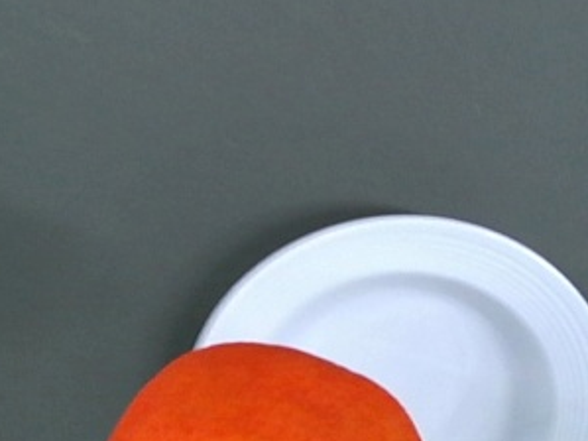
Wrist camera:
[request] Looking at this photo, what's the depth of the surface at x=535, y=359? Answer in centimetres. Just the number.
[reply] 38.6
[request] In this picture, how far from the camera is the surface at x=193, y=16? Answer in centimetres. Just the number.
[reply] 36.7
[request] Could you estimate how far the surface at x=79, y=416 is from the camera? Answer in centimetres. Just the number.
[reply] 42.9
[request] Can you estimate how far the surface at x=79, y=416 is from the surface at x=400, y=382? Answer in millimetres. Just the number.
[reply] 181
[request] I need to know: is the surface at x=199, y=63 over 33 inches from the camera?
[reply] no
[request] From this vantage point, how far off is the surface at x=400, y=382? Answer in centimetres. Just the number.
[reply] 40.9
